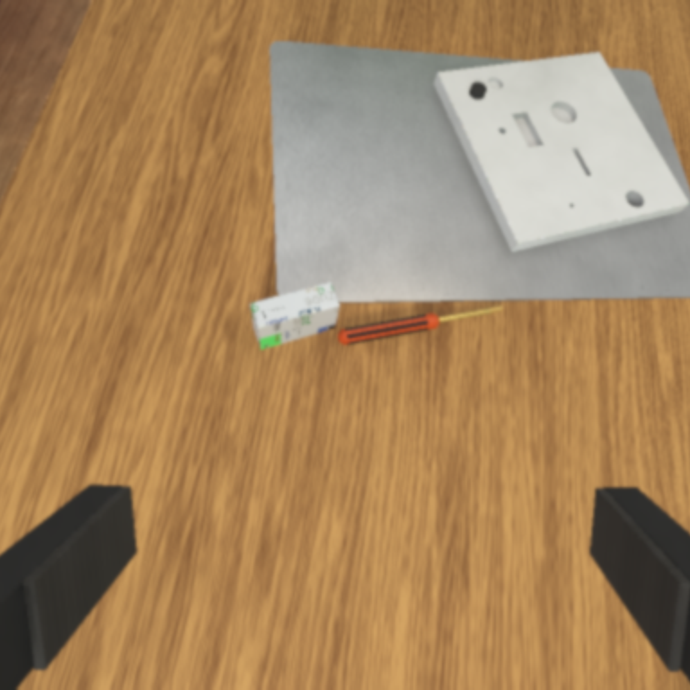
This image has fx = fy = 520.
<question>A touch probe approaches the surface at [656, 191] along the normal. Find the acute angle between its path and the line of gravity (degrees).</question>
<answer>About 0°.</answer>
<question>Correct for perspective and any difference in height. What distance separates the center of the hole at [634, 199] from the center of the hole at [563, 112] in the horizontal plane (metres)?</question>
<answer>About 0.103m.</answer>
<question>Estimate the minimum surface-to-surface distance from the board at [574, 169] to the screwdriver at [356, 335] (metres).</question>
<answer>About 0.054m.</answer>
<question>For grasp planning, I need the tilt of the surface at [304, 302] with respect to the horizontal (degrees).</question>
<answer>About 1°.</answer>
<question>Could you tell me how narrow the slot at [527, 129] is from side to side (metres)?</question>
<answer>About 0.016m.</answer>
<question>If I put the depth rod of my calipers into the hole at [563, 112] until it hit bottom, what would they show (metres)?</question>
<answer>About 0.008m.</answer>
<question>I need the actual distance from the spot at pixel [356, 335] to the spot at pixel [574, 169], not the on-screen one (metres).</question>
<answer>About 0.249m.</answer>
